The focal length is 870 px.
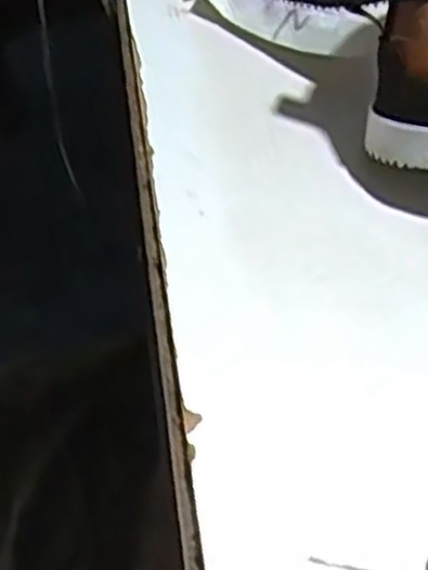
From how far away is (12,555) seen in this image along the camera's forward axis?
3.297 ft

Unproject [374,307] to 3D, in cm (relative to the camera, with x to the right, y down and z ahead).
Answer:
(8.1, 1.0, 45.2)

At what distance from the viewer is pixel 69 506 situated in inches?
40.31

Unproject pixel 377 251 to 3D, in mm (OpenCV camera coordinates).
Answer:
(86, -18, 471)

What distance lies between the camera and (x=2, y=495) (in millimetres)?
1025

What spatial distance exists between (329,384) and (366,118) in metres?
0.156

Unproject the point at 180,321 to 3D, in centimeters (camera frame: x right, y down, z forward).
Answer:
(-1.7, 1.7, 43.0)

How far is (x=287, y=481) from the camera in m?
0.398

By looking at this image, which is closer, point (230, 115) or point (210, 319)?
point (210, 319)

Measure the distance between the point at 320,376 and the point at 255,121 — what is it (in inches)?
6.43

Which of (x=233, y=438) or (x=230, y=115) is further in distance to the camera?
(x=230, y=115)

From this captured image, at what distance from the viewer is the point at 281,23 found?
1.728ft

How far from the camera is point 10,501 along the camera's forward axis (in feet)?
3.355

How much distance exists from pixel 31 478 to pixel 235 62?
0.659 meters

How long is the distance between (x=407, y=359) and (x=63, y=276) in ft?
2.762

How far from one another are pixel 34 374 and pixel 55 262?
0.209 metres

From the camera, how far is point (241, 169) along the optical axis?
488 mm

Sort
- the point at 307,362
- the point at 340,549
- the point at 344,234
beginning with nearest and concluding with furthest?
the point at 340,549 < the point at 307,362 < the point at 344,234

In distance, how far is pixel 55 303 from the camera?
121.8 centimetres

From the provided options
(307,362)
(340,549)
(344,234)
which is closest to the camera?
(340,549)

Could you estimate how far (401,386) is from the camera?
0.429 metres

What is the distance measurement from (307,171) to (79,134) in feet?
2.456

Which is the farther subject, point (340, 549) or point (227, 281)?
point (227, 281)
